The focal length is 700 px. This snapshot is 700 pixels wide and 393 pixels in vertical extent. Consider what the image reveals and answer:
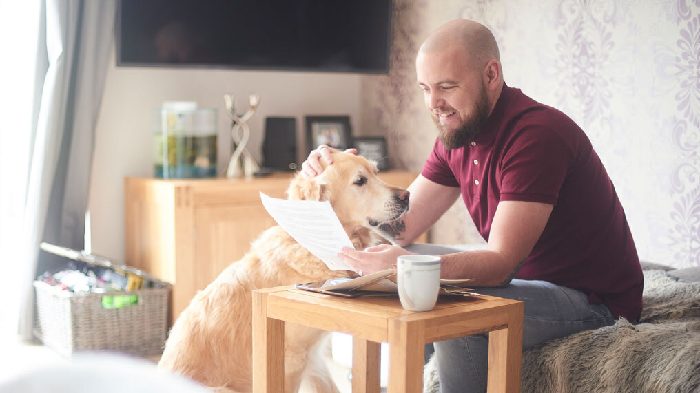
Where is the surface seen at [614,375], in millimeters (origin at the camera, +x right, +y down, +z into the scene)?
(556, 376, 1474)

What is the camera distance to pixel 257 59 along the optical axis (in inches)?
136

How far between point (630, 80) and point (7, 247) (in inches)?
108

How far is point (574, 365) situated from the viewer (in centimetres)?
154

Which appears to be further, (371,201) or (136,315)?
(136,315)

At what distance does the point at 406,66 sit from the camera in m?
3.81

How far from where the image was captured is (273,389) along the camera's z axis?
4.60 ft

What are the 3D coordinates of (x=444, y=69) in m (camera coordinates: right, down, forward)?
(0.23, -0.31, 1.73)

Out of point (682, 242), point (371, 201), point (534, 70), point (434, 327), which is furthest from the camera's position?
point (534, 70)

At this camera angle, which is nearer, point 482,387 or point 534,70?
point 482,387

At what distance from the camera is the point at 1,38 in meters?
3.11

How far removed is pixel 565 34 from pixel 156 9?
1801mm

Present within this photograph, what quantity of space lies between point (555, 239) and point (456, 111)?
405 millimetres

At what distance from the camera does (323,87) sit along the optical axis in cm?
400

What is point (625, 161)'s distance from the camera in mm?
2744

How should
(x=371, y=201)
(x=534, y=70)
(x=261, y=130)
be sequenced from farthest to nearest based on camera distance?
(x=261, y=130)
(x=534, y=70)
(x=371, y=201)

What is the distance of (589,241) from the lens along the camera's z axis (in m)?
1.73

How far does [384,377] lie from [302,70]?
1742 millimetres

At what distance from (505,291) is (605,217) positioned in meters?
0.38

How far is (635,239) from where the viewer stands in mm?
2750

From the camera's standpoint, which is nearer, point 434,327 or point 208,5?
point 434,327

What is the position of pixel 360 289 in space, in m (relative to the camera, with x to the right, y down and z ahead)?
(0.02, 0.18, 1.35)

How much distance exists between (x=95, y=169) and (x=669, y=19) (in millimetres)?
2567
